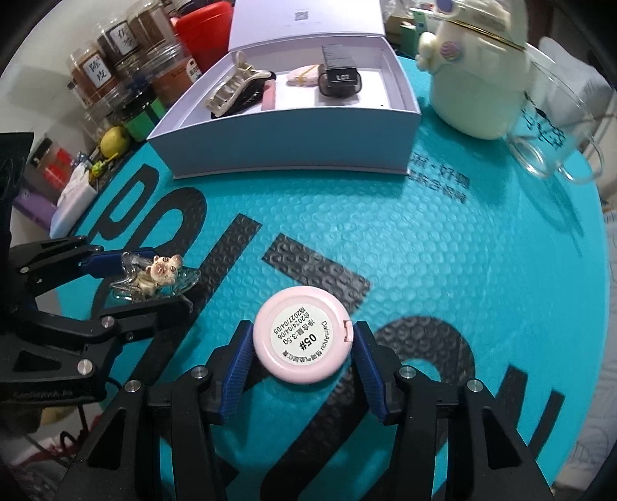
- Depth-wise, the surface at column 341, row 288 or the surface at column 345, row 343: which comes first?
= surface at column 345, row 343
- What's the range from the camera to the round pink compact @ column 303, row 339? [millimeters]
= 105
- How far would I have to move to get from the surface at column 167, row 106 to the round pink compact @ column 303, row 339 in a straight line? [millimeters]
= 393
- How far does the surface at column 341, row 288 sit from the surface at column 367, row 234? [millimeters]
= 40
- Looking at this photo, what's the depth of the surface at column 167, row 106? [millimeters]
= 270
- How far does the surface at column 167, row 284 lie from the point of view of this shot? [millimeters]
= 120
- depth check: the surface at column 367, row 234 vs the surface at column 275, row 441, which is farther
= surface at column 367, row 234
